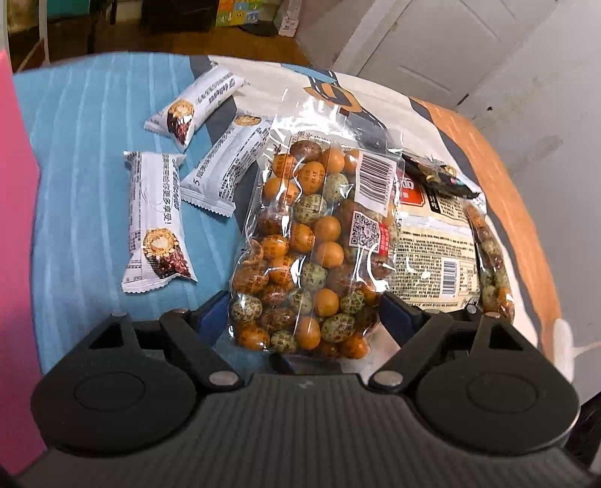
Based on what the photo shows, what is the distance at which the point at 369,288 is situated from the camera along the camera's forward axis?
14.8cm

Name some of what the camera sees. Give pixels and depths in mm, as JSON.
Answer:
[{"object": "small black packet", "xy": [440, 176], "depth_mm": 220}, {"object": "blue striped cover", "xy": [83, 150], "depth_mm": 162}, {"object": "beige printed pack", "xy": [432, 244], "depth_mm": 197}]

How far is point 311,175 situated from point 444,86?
1612mm

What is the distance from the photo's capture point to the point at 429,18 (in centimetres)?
87.6

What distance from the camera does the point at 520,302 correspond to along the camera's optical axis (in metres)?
0.28

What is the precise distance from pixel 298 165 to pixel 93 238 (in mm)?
144

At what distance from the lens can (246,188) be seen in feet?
0.68

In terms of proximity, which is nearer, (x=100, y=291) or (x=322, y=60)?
(x=100, y=291)

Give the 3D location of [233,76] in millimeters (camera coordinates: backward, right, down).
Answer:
(-228, -66, -145)

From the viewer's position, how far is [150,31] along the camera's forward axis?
903 millimetres

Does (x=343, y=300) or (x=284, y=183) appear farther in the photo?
(x=284, y=183)

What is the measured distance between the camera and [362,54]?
3.461ft

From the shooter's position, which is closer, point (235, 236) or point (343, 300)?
point (343, 300)

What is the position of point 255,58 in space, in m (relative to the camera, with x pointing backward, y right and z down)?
(-1.087, -0.222, -0.789)

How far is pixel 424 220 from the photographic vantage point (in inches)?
8.03

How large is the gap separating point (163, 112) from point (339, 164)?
0.489 feet

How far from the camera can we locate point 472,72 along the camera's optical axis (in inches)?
47.81

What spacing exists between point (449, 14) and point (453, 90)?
1.896ft
